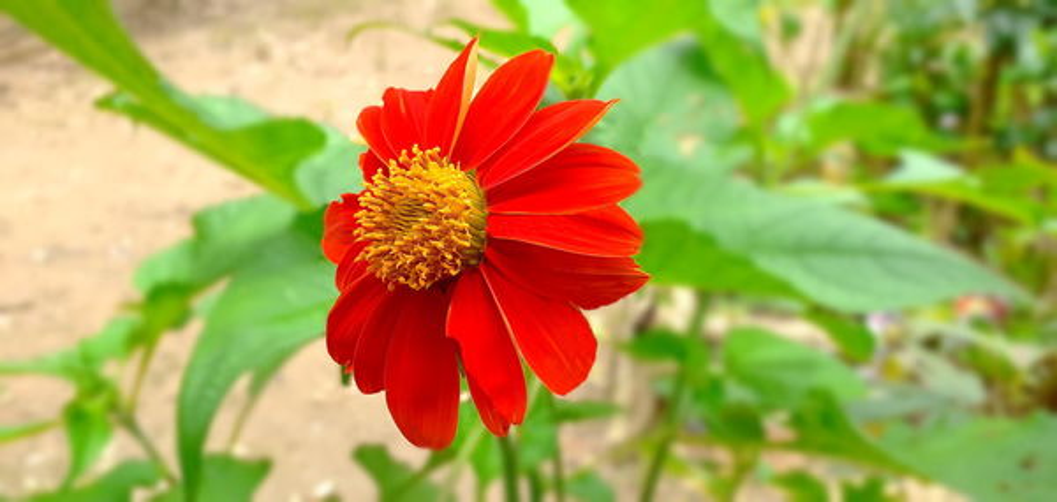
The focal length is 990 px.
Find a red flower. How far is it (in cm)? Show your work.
Position in the image: (478, 245)
Edges: (414, 442), (538, 51)
Apparent span = sqrt((538 - 414)^2 + (442 - 51)^2) = 410 px
Actual span ≈ 6.7 cm
Distance from the camera = focal length * actual span / apparent span = 990 * 6.7 / 410 = 16.2 cm
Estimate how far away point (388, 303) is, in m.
0.17
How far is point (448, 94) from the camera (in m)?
0.16
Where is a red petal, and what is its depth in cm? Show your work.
Position in the image: (566, 273)
Edges: (485, 258), (645, 282)
Apparent span = sqrt((645 - 485)^2 + (282 - 258)^2) = 162 px
Actual span ≈ 2.6 cm
Distance from the camera = focal length * actual span / apparent span = 990 * 2.6 / 162 = 15.9 cm
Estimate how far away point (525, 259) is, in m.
0.16
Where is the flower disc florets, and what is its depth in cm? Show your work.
Position in the image: (421, 221)
Edges: (391, 287), (439, 150)
Apparent span = sqrt((439 - 391)^2 + (287 - 150)^2) = 145 px
Actual span ≈ 2.5 cm
Distance from the camera = focal length * actual span / apparent span = 990 * 2.5 / 145 = 17.1 cm
